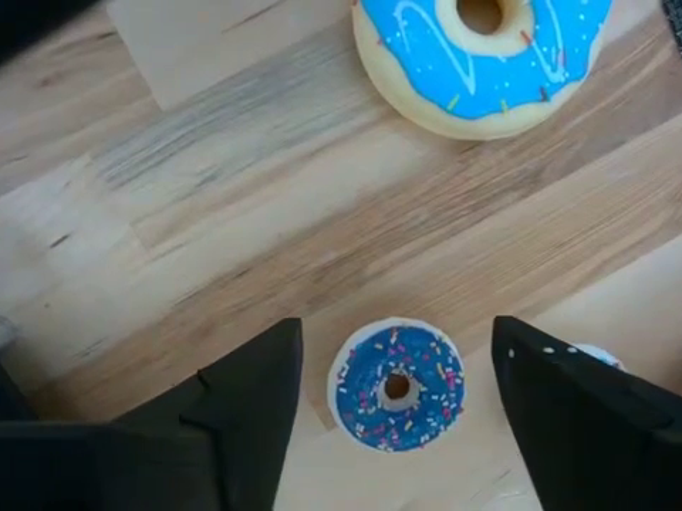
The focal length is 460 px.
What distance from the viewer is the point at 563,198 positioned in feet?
0.58

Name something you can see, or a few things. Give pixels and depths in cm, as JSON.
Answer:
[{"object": "light blue larger donut", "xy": [483, 57], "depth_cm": 14.1}]

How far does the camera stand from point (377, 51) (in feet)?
0.47

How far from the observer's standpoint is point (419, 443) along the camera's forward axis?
16.2cm

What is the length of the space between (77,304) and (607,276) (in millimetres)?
204

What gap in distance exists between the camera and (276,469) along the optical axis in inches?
3.38

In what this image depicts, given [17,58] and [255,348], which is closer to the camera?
[255,348]

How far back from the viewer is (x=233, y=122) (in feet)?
0.55

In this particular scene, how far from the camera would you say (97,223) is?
16.5cm

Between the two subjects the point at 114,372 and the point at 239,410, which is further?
the point at 114,372

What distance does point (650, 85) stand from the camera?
17.9 centimetres

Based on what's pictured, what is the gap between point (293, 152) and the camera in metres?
0.17

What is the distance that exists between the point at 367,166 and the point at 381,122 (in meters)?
0.02

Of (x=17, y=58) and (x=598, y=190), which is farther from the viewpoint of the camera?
(x=598, y=190)

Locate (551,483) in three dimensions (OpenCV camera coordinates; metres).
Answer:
(0.038, 0.041, 0.079)

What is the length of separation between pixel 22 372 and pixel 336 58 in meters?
0.16

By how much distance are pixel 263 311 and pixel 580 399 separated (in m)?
0.12

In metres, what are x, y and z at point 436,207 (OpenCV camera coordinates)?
(0.037, -0.018, 0.175)
